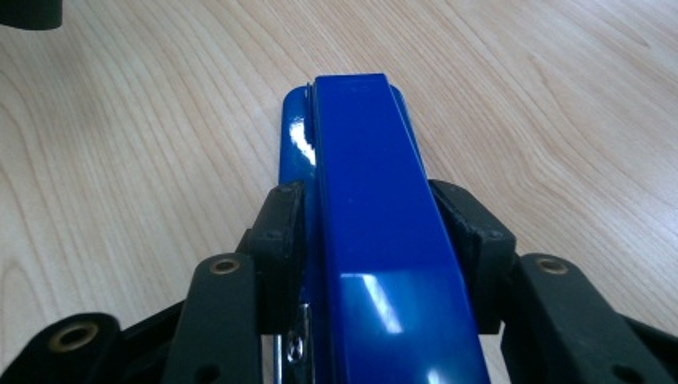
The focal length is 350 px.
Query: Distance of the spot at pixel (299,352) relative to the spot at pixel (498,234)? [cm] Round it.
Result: 5 cm
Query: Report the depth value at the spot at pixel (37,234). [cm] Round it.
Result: 12 cm
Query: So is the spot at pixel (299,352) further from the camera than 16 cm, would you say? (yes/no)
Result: no
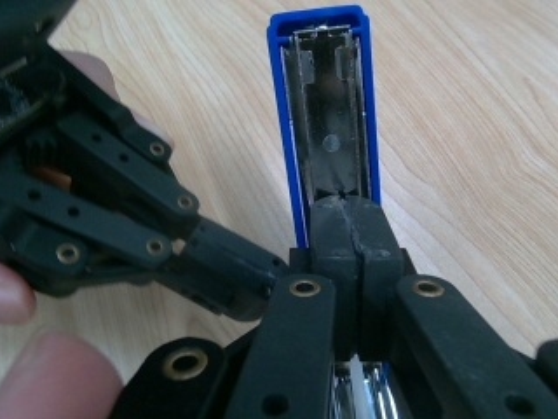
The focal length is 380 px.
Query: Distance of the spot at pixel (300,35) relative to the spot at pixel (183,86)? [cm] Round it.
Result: 17 cm
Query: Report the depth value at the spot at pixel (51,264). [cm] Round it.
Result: 10 cm
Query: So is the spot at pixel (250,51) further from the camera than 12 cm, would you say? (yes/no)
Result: yes
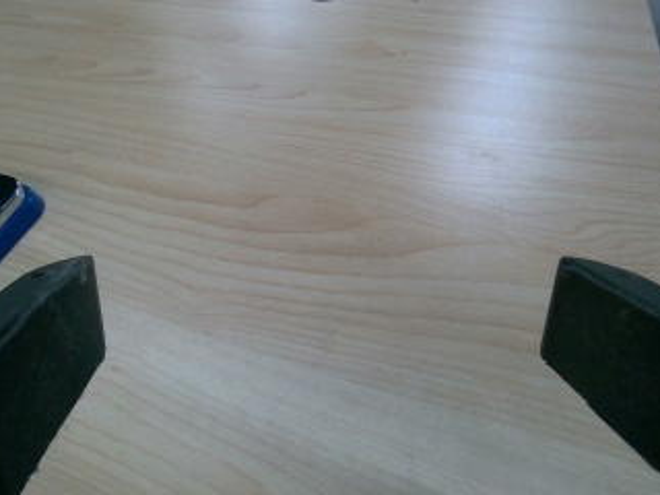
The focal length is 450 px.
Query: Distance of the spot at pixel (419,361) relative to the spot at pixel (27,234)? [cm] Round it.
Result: 20 cm
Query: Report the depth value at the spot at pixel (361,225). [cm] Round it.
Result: 22 cm
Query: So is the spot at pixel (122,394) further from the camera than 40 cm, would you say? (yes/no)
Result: no
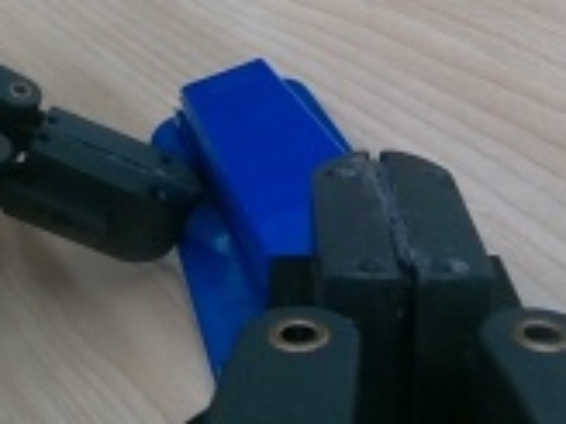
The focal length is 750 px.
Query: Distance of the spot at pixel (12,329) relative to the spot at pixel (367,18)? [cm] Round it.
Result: 14 cm
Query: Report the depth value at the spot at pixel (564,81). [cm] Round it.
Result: 21 cm
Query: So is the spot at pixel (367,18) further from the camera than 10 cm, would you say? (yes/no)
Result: yes
